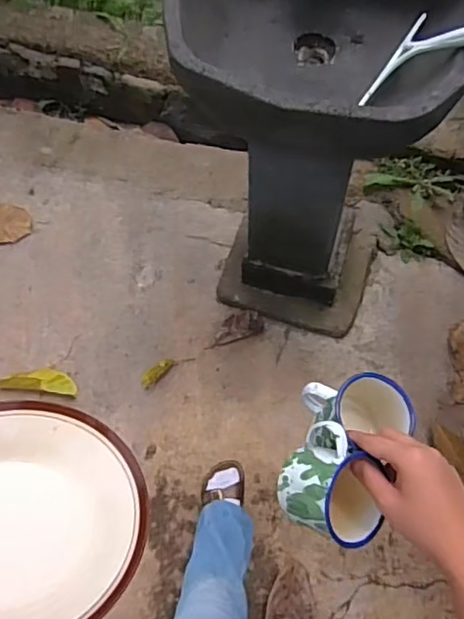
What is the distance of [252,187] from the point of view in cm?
122.4

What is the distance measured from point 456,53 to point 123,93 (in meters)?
1.214

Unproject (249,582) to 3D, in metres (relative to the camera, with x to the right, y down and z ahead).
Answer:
(0.038, 0.589, 1.281)

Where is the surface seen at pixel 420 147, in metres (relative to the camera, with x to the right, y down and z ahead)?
(0.546, -0.469, 1.689)

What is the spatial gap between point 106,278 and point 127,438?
446 millimetres

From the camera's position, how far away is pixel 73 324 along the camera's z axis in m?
1.561

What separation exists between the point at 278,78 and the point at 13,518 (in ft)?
2.501

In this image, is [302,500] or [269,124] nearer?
[302,500]

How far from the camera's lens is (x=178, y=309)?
5.155ft

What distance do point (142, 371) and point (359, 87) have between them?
877mm

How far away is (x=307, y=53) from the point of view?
3.348ft

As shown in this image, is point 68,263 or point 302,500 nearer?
point 302,500

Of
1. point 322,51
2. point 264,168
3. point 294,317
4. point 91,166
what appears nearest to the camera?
point 322,51

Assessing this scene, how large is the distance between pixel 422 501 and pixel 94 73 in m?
1.697

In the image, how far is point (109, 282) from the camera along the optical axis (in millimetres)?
1614

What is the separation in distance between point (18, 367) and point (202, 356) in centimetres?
46.5

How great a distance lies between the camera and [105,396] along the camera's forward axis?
1471mm

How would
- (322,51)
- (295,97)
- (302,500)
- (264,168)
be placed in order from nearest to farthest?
(302,500)
(295,97)
(322,51)
(264,168)

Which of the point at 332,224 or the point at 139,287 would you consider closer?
the point at 332,224

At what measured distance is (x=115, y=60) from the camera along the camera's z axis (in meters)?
1.799

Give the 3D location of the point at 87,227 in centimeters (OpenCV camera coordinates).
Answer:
(-40.4, -23.2, 168.8)

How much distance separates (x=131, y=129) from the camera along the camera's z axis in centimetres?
187.5

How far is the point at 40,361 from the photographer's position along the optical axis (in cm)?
152.5
